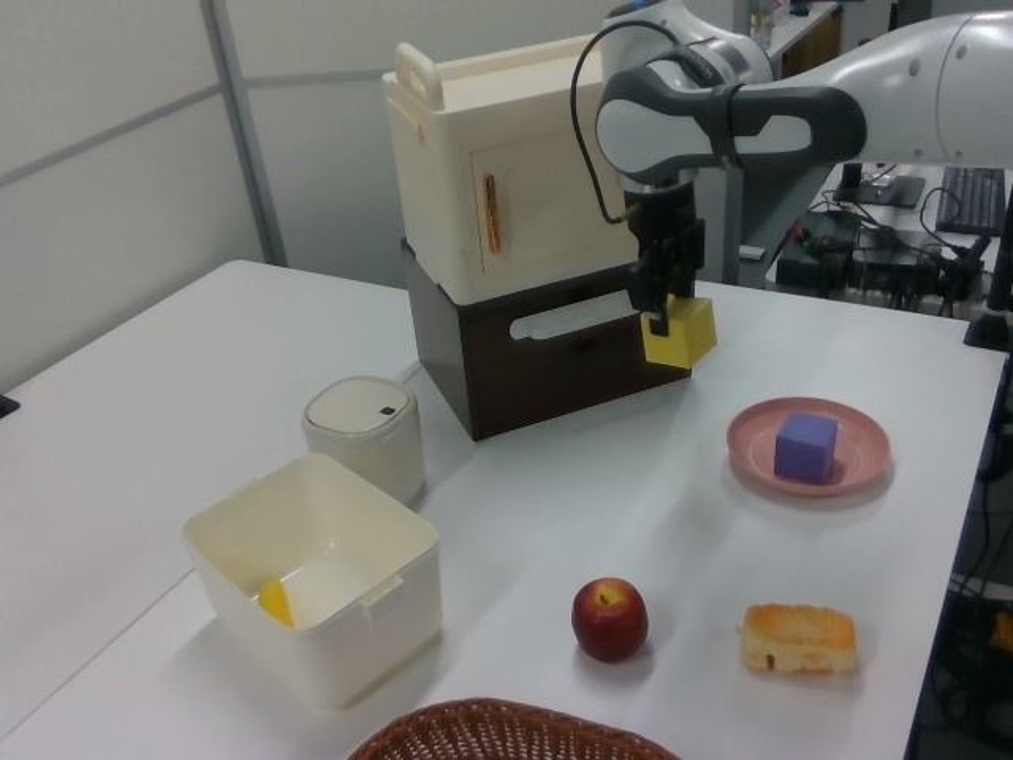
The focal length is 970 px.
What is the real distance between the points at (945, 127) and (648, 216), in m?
0.37
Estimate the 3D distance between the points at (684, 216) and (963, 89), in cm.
38.0
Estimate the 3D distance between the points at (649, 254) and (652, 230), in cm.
2.7
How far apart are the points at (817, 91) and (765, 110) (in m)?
0.04
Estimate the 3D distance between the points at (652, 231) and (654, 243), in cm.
1.6
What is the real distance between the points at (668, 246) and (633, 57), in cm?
21.6
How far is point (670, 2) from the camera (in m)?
0.91
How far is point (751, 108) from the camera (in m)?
0.76
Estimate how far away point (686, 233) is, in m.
1.08
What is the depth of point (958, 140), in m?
0.68
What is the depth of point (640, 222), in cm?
103.1
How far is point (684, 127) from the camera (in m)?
0.81
